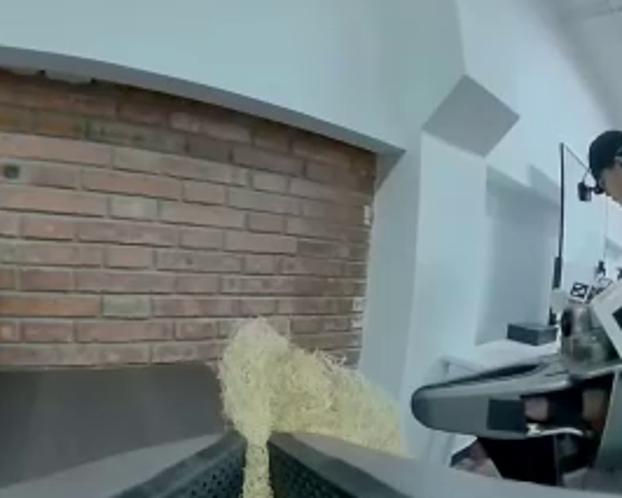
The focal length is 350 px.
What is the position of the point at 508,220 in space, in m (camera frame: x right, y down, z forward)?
(0.925, -0.131, 1.585)

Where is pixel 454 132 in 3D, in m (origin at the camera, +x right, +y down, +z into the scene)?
(0.502, -0.400, 1.177)

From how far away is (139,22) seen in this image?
616mm

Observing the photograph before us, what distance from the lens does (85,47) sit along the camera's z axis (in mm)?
555

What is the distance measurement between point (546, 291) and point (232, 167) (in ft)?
6.302

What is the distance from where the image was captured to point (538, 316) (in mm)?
1867

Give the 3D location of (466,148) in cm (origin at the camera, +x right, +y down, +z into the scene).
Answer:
(57.9, -36.8, 126.1)

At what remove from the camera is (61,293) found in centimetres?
66.2

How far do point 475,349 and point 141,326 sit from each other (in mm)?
1174

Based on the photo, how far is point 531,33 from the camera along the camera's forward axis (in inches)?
76.01

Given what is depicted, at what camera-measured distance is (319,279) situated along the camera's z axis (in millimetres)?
1101

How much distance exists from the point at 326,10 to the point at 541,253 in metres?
1.688

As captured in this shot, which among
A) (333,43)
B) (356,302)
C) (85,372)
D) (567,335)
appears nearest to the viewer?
(567,335)

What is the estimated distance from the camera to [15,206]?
596 millimetres

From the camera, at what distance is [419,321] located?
3.614ft

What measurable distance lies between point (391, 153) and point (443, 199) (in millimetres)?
231

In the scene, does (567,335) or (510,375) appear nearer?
(567,335)

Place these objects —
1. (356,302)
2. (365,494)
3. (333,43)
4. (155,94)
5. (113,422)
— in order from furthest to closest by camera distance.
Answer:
(356,302)
(333,43)
(155,94)
(113,422)
(365,494)

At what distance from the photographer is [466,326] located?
1.262 m

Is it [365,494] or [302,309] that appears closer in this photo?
[365,494]

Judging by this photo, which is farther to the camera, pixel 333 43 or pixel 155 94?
pixel 333 43

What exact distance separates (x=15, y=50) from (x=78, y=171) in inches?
11.56

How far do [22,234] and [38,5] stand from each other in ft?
1.592
